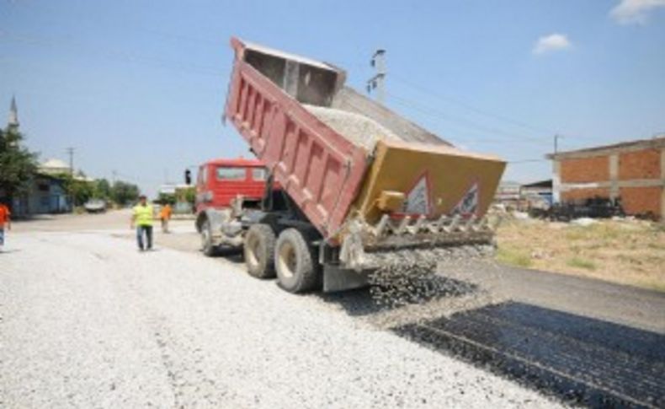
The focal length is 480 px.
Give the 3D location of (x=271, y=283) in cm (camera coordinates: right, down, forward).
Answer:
(-97, 126, 762)

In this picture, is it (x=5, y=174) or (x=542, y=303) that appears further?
(x=5, y=174)

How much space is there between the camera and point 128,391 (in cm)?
352

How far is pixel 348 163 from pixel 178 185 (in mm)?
53940

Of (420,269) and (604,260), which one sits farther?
(604,260)

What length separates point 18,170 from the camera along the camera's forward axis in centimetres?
3303

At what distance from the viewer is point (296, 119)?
6.75 metres

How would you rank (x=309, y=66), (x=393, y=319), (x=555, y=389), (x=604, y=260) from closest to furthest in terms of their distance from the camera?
(x=555, y=389)
(x=393, y=319)
(x=309, y=66)
(x=604, y=260)

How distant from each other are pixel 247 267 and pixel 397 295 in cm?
284

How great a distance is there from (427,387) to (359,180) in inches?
100

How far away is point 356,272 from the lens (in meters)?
6.38

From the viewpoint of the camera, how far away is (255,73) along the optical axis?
7977mm

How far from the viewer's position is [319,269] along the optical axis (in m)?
6.80

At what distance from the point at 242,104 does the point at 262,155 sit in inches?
49.2

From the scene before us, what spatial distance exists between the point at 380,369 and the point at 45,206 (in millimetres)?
55551

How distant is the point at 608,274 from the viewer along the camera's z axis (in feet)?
31.6

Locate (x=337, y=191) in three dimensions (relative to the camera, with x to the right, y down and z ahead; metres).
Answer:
(0.07, -0.17, 5.90)

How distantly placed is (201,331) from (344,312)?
5.96ft

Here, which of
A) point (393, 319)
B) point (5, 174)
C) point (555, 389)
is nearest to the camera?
point (555, 389)

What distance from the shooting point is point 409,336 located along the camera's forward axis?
16.3 ft

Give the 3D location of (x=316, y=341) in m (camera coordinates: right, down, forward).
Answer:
(-0.16, 1.36, 4.75)

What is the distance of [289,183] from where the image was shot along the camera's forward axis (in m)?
7.04

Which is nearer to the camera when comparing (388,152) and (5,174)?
(388,152)
